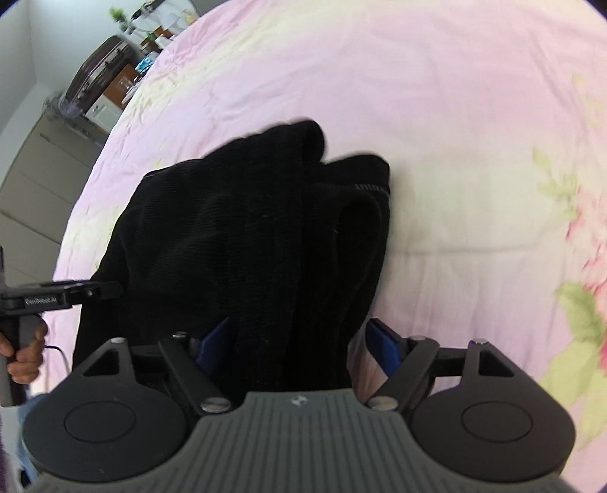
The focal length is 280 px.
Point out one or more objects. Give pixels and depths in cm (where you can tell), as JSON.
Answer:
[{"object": "dark suitcase", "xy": [99, 72], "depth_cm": 113.6}, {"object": "pants", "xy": [247, 235]}]

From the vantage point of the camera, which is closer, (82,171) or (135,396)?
(135,396)

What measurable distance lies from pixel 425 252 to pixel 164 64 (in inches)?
37.27

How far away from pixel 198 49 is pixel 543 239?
2.843 feet

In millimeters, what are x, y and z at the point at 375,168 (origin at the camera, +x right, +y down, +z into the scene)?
(46, -54, 163)

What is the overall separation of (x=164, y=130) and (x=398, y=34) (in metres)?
0.46

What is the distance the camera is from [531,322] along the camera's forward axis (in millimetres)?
130

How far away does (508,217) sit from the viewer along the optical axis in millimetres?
156

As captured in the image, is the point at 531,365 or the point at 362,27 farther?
the point at 362,27

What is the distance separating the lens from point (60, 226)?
2088mm

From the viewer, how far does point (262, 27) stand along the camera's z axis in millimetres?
462

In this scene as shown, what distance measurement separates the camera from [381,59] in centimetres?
26.2

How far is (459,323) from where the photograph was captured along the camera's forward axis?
0.505 ft

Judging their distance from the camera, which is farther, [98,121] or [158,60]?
[98,121]

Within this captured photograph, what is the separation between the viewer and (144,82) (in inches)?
27.99

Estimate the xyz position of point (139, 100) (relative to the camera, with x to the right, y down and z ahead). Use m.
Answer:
(-0.496, -0.484, 0.671)

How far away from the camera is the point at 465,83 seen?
7.90 inches

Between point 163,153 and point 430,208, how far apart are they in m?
0.45
